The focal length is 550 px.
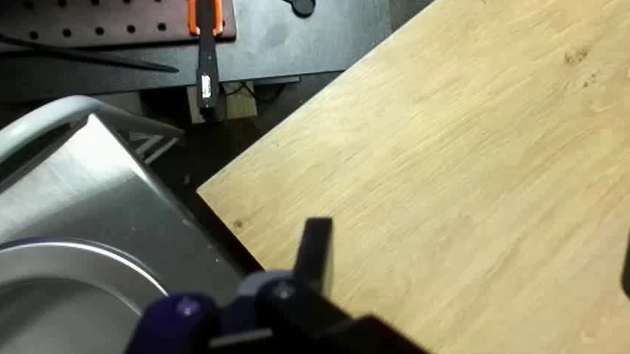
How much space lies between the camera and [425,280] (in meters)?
0.47

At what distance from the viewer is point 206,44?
50.0cm

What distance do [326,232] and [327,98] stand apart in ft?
1.03

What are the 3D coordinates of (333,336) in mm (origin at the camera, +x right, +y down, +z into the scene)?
(3, 27, 93)

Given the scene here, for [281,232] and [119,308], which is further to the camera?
[119,308]

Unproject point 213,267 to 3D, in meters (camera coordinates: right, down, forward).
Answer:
(-0.080, 0.073, 0.444)

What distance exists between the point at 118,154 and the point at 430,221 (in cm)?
25.8

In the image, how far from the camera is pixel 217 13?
0.50m

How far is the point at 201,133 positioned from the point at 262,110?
0.476 ft

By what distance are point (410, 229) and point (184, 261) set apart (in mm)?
187

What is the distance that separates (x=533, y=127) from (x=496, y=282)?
0.472 ft

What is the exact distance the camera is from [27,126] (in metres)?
0.37

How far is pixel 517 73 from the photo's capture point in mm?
475

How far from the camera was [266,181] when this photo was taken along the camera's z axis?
1.453 feet

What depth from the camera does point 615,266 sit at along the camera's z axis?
0.49m

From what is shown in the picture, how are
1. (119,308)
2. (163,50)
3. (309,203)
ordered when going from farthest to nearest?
(119,308), (163,50), (309,203)

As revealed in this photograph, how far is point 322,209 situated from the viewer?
1.478 feet

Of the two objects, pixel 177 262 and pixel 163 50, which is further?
pixel 163 50

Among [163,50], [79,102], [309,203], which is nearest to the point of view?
[79,102]

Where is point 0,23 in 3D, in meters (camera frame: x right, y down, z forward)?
(-0.259, -0.127, 0.483)

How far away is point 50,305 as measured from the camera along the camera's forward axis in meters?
0.56

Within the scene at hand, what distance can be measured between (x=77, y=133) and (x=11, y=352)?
26.5 centimetres

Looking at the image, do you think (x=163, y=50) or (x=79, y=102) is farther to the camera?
(x=163, y=50)
